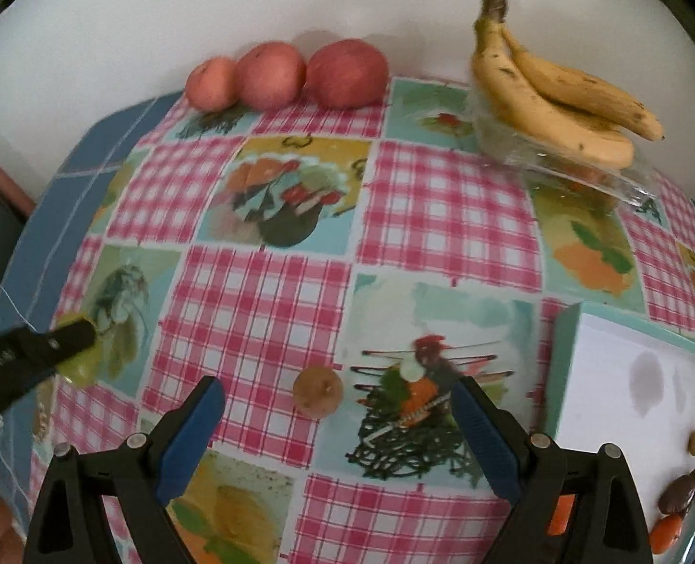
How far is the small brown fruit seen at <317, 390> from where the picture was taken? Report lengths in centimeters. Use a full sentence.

The small brown fruit seen at <317, 390> is at a depth of 13.6cm.

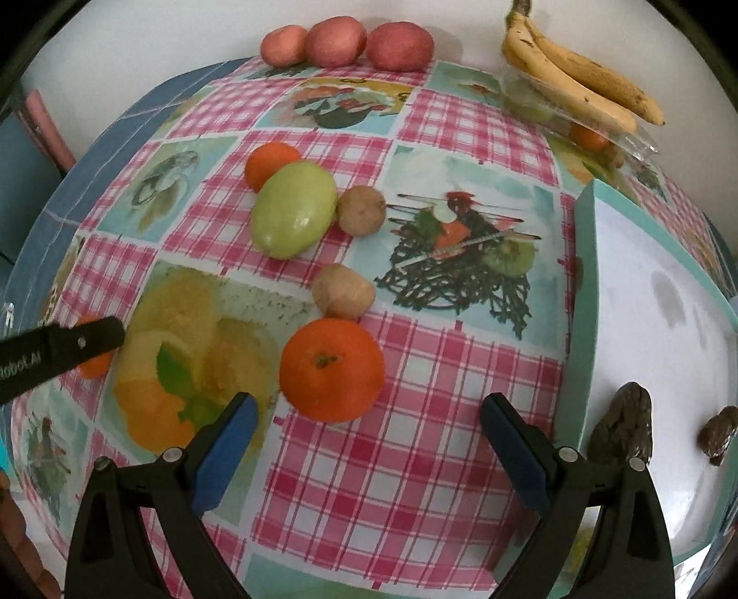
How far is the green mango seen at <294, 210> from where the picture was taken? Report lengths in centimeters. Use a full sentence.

The green mango seen at <294, 210> is at a depth of 11.6cm.

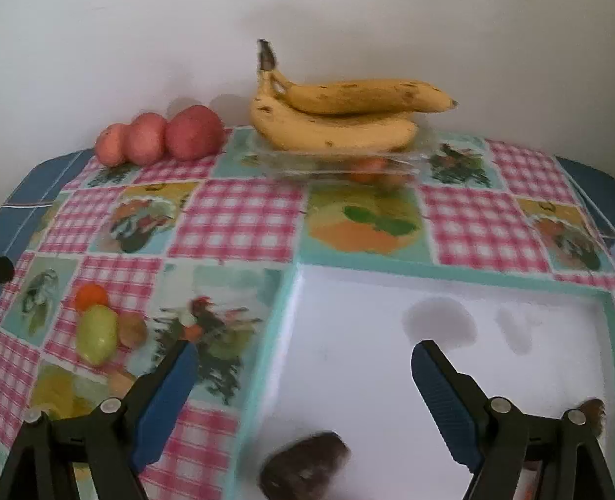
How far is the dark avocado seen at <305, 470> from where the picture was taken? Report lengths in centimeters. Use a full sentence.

The dark avocado seen at <305, 470> is at a depth of 13.4cm.

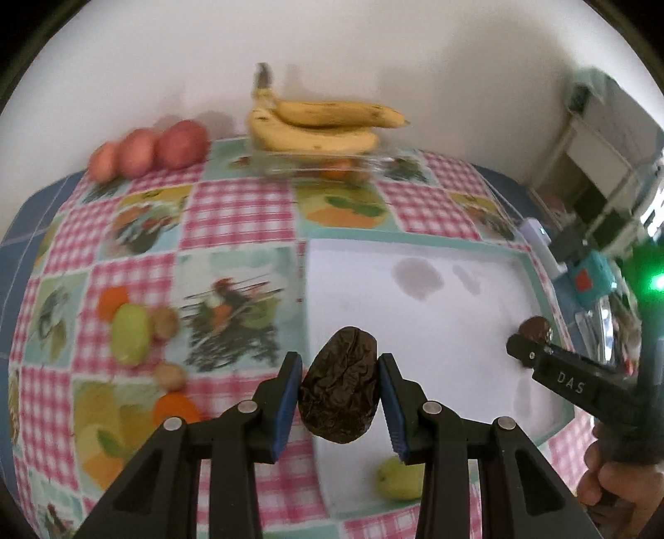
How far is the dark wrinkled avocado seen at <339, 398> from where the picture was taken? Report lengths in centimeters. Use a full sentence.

The dark wrinkled avocado seen at <339, 398> is at a depth of 9.5cm.

